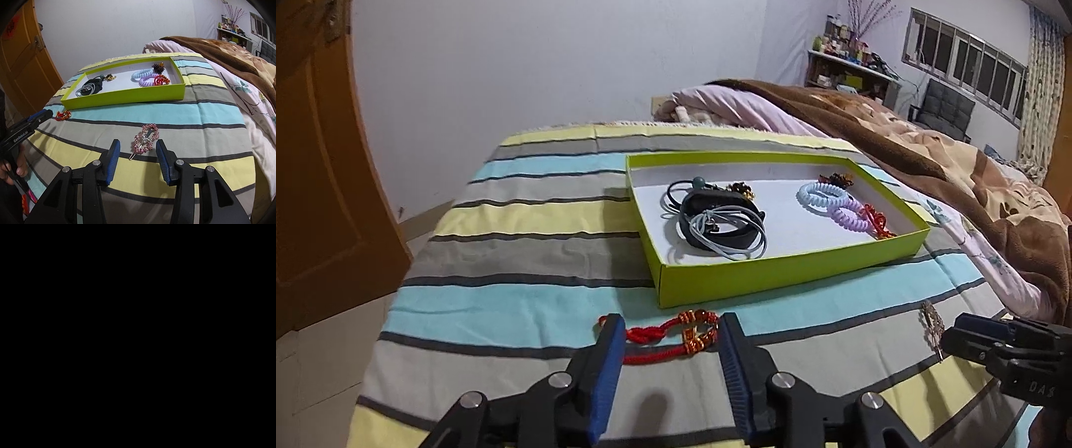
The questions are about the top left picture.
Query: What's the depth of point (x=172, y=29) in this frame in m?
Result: 1.043
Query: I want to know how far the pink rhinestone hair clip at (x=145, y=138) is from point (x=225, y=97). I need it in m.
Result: 0.179
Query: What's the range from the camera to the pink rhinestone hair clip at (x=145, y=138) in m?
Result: 0.143
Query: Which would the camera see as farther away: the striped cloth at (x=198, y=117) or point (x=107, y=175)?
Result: striped cloth at (x=198, y=117)
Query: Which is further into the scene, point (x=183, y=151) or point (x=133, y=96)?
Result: point (x=133, y=96)
